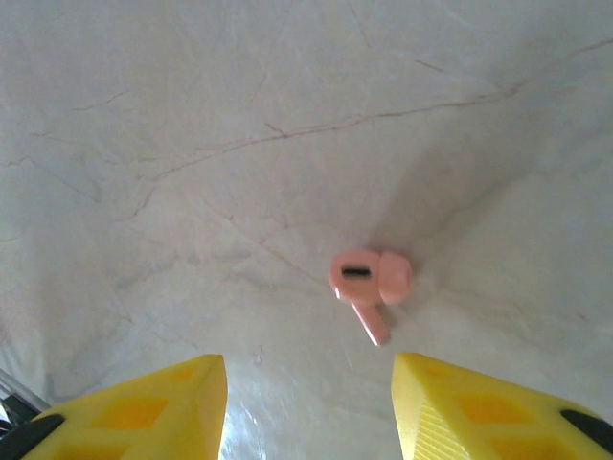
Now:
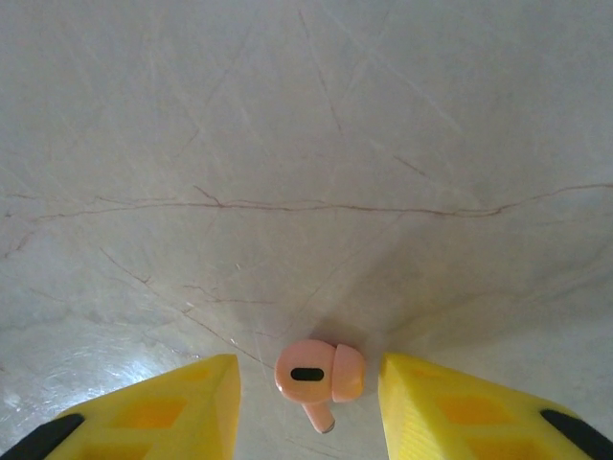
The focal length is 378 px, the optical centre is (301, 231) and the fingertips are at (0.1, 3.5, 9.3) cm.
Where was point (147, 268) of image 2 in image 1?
[232, 206]
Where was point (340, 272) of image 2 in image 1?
[382, 180]
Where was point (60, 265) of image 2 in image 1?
[171, 215]
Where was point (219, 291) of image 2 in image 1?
[287, 217]
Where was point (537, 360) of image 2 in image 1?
[578, 242]
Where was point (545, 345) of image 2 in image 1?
[583, 222]
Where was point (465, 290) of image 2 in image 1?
[494, 178]
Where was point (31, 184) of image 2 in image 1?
[153, 148]
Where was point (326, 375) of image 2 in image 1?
[372, 273]
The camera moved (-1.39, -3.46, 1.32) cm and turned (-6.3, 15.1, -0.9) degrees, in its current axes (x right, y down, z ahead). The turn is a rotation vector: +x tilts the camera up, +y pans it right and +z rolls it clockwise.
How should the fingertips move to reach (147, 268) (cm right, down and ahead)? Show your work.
In image 1: (232, 206)
Lens distortion: small
With the camera's turn undone = (232, 206) rotated by (6.3, -15.1, 0.9) degrees = (120, 157)
Shift in y = 157 - 268 = -111 px
Pixels from centre = 157 - 231 = -74 px
Depth = (focal length * move down - pixels from centre * move ahead) / shift = (378 * (-3.46) - (-74) * 1.32) / (-111) = (-1307.88 - (-97.68)) / (-111) = -1210.2 / (-111) = 10.9 cm
Right of the camera = (x - centre x) * depth / focal length = (147 - 301) * 10.9 / 378 = -4.4 cm
Down from the camera = (y - centre y) * depth / focal length = (268 - 231) * 10.9 / 378 = 1.1 cm
Offset = (right, down, depth) - fingertips = (-4.4, 1.1, 10.9) - (0.1, 3.5, 9.3) = (-4.5, -2.4, 1.6) cm
Between the fingers? no
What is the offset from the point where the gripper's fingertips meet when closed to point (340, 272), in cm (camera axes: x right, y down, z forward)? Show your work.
In image 1: (382, 180)
Lens distortion: small
With the camera's turn undone = (382, 180) rotated by (6.3, -15.1, 0.9) degrees = (283, 139)
Shift in y = 139 - 272 = -133 px
Pixels from centre = 139 - 231 = -92 px
Depth = (focal length * move down - pixels from centre * move ahead) / shift = (378 * (-3.46) - (-92) * 1.32) / (-133) = (-1307.88 - (-121.44)) / (-133) = -1186.44 / (-133) = 8.9 cm
Right of the camera = (x - centre x) * depth / focal length = (340 - 301) * 8.9 / 378 = 0.9 cm
Down from the camera = (y - centre y) * depth / focal length = (272 - 231) * 8.9 / 378 = 1.0 cm
Offset = (right, down, depth) - fingertips = (0.9, 1.0, 8.9) - (0.1, 3.5, 9.3) = (0.8, -2.5, -0.4) cm
Between the fingers? no
